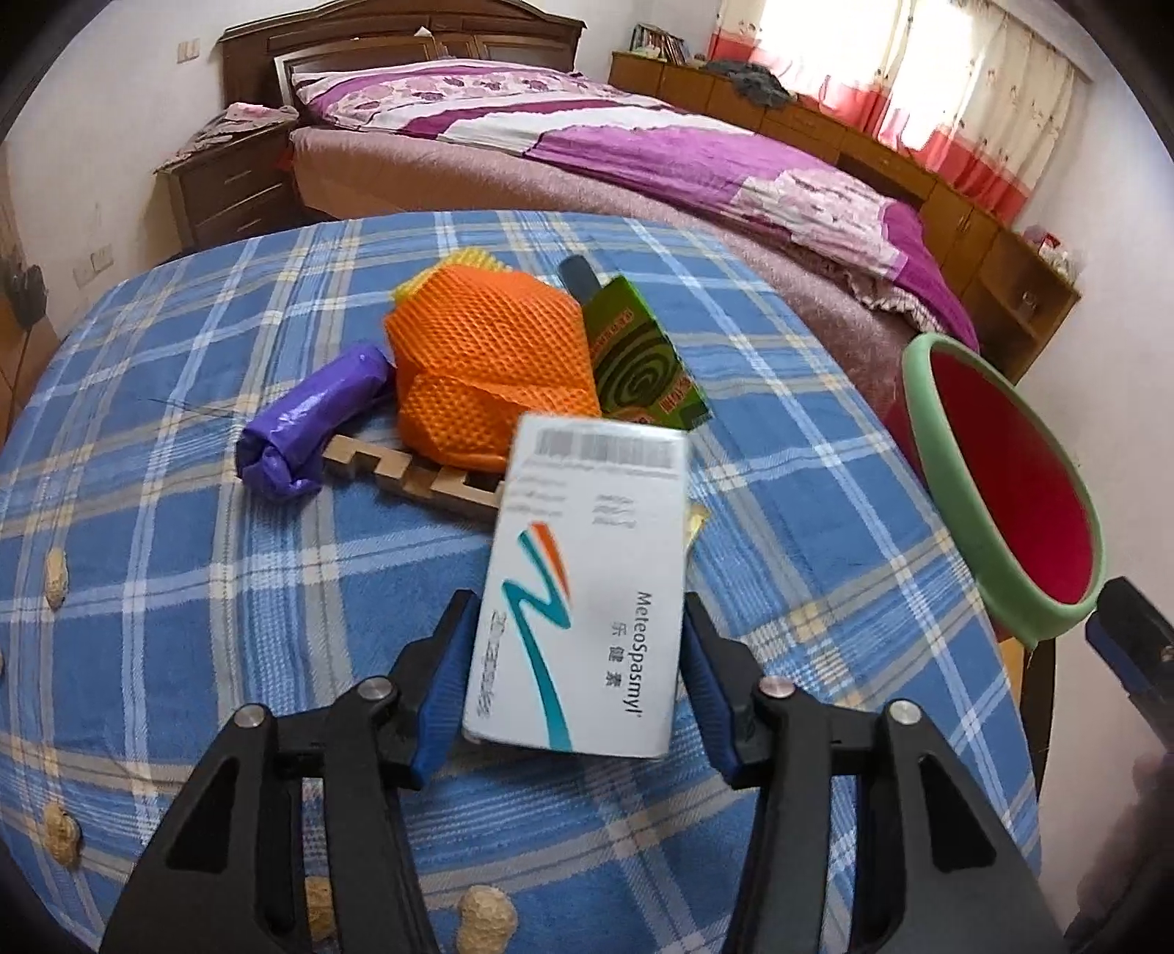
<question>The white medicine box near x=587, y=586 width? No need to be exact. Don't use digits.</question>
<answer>Two inches.</answer>
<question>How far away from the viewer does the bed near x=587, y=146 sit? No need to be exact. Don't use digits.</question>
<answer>Twenty-seven inches.</answer>
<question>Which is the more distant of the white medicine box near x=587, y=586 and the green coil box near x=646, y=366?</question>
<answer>The green coil box.</answer>
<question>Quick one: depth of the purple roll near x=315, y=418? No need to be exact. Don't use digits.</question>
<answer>Five inches.</answer>
